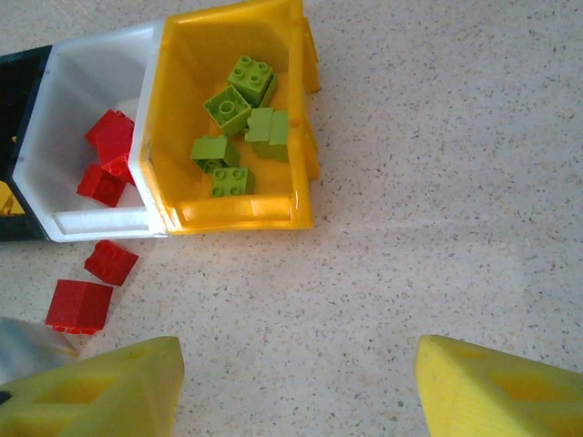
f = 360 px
[request] Range to the small lime-green plastic lego brick at (230, 181)? Round it.
[reply] 30 cm
[request] Give the two-axis move, ignoring depth, that centers the gripper on the yellow bin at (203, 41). Round it.
[reply] left by 8 cm; up by 8 cm
[request] Is the gripper lined up with the small lime-green plastic lego brick at (230, 181) to within 2.6 cm?
[reply] nope
